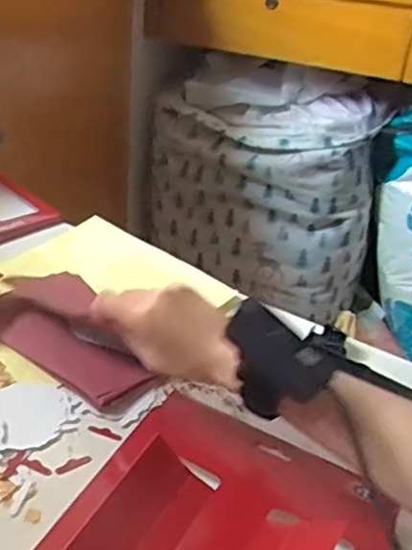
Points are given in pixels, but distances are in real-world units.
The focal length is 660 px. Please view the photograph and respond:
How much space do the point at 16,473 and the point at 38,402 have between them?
0.073 meters

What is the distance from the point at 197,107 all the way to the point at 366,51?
349 millimetres

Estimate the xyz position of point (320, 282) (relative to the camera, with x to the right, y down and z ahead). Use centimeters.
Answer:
(24.1, 1.6, 147.4)

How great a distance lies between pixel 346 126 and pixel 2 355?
92.8cm

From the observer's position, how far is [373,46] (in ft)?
4.058

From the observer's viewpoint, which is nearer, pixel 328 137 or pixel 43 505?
pixel 43 505

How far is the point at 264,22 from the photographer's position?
1.309 metres

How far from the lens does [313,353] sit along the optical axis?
421mm

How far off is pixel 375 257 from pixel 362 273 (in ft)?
0.183

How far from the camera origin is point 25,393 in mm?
547

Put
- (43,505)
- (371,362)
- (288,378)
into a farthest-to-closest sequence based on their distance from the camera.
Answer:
(371,362), (43,505), (288,378)

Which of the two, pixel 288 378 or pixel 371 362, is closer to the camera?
pixel 288 378

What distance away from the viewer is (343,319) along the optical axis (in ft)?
5.050

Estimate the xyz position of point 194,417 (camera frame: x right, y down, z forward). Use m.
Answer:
(-0.010, 0.118, 0.558)

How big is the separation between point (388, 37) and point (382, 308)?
1.920ft

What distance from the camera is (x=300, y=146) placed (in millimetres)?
1318

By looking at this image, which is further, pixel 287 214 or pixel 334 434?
pixel 287 214

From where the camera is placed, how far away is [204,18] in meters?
1.351

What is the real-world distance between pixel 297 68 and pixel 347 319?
55.7cm

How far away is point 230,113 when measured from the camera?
1.387m

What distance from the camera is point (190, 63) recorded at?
1400 millimetres

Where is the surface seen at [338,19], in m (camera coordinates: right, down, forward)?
(0.235, -0.460, 1.225)

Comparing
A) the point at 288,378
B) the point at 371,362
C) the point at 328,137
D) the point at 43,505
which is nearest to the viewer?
the point at 288,378
